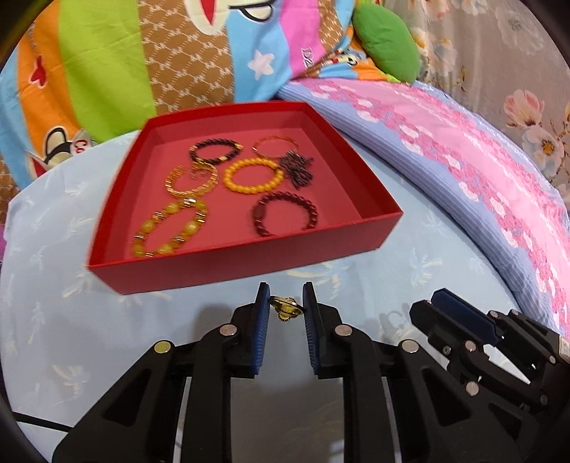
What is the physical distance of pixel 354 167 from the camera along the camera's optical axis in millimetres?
210

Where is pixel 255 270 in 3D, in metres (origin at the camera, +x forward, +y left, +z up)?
(0.159, 0.021, -0.029)

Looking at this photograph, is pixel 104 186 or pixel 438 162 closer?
pixel 104 186

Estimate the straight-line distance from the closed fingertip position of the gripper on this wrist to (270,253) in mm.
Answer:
26

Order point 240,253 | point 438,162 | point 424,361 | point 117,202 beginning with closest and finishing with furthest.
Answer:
point 424,361 < point 240,253 < point 117,202 < point 438,162

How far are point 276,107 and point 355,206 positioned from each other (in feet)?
0.630

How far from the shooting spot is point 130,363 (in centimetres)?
11.1

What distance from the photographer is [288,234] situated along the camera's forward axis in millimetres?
132

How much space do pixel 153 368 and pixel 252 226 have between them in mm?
153

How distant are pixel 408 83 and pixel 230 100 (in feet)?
2.256

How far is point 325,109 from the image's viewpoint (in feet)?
1.050

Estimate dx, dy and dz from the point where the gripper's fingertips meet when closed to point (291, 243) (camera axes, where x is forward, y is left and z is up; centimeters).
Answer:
(1.0, -0.5, 2.7)

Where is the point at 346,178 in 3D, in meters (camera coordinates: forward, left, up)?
(0.230, -0.067, 0.058)

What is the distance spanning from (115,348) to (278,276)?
15.0 cm

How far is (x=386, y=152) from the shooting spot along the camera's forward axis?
0.270m

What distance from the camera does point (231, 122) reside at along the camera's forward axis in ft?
0.943

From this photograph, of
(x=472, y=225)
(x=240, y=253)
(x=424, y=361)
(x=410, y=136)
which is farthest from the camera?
(x=410, y=136)

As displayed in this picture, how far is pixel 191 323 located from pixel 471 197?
13.71 inches

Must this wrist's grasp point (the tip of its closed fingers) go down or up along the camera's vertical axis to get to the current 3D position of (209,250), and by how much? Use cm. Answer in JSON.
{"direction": "up", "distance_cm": 2.4}

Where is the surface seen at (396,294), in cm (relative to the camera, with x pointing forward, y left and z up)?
(16.6, -9.6, -5.4)

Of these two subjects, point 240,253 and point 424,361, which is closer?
point 424,361

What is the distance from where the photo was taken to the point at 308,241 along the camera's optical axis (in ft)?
0.472

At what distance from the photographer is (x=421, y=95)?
0.531 m

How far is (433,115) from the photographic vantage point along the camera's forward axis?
0.405 metres

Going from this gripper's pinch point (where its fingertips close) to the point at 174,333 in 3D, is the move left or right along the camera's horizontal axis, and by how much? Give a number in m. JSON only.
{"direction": "left", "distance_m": 0.081}

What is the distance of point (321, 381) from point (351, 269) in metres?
0.095
